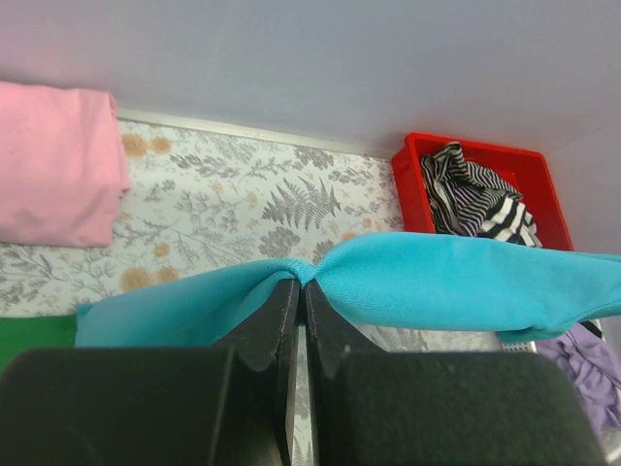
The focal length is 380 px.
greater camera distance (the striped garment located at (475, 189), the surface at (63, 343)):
the striped garment located at (475, 189)
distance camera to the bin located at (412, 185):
713 millimetres
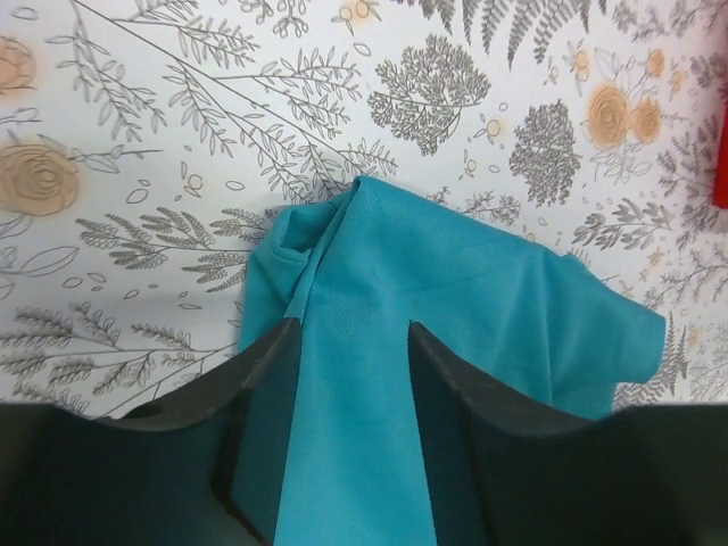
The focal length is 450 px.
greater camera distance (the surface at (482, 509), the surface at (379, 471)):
the surface at (379, 471)
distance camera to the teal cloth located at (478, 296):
229 millimetres
